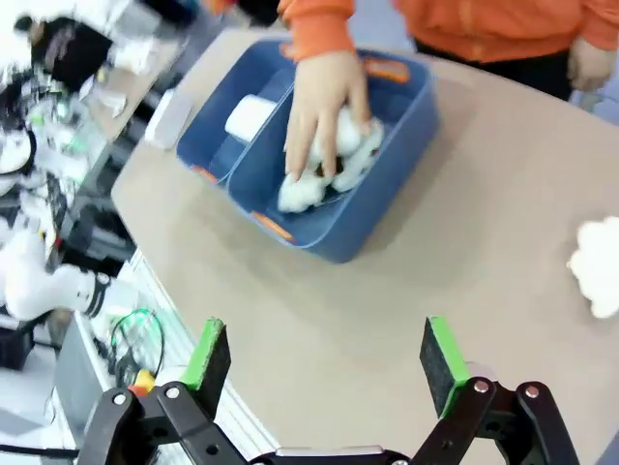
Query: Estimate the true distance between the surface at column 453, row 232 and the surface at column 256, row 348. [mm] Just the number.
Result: 311
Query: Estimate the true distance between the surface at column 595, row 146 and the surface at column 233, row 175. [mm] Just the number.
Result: 497
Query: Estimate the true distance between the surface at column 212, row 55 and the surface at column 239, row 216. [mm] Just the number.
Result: 593
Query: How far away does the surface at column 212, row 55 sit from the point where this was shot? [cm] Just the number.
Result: 89
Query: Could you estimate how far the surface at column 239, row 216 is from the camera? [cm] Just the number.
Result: 60
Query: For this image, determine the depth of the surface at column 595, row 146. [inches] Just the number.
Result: 13
